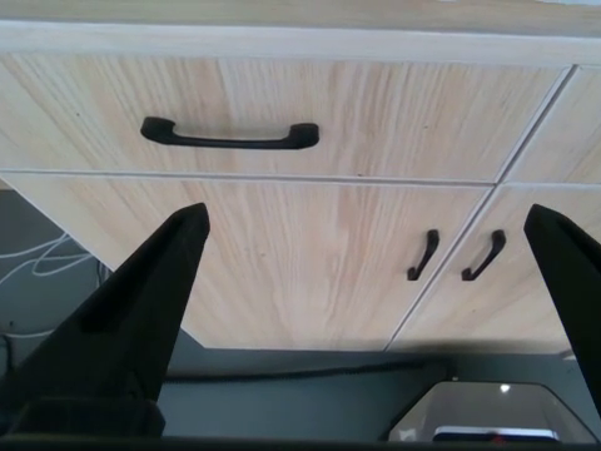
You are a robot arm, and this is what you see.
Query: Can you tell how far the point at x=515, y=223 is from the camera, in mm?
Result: 407 mm
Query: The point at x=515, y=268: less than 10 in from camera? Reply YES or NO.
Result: NO
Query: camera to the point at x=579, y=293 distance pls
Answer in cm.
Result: 9.7 cm
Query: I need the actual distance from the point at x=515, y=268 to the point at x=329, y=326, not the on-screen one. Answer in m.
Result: 0.362 m
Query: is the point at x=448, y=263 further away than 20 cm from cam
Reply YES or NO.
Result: YES
